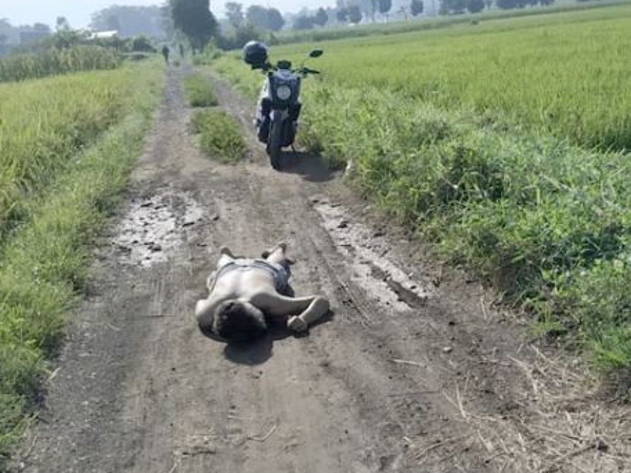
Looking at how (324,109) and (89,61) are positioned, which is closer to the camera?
(324,109)

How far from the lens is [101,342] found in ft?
13.2

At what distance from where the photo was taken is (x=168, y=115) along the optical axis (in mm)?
13911

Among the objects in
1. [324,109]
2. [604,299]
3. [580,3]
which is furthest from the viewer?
[580,3]

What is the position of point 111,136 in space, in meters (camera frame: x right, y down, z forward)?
(-3.35, -1.65, 10.77)

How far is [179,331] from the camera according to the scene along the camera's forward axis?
411cm

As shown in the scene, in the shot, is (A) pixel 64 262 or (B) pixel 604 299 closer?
(B) pixel 604 299

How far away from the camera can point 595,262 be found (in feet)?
12.2

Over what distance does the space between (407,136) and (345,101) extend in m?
3.12

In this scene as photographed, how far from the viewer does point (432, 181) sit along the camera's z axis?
553 centimetres

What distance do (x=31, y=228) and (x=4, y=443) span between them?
320 centimetres

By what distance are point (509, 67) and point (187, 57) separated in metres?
47.3

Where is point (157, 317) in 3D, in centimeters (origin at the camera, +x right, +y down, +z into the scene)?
(-104, 53, 434)

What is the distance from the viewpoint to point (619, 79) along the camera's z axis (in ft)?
28.5

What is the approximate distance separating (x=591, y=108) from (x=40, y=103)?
962 cm

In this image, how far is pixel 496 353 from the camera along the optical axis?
3.63 meters

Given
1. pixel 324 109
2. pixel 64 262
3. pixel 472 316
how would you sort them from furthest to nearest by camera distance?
pixel 324 109
pixel 64 262
pixel 472 316

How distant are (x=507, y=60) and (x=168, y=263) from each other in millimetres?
9071

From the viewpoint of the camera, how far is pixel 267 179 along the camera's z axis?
308 inches

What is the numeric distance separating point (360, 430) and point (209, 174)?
569 cm

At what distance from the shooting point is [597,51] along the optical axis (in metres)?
12.5

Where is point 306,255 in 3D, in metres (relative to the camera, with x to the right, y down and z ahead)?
(-0.07, 0.15, 5.33)

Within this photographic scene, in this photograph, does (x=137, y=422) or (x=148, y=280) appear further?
(x=148, y=280)
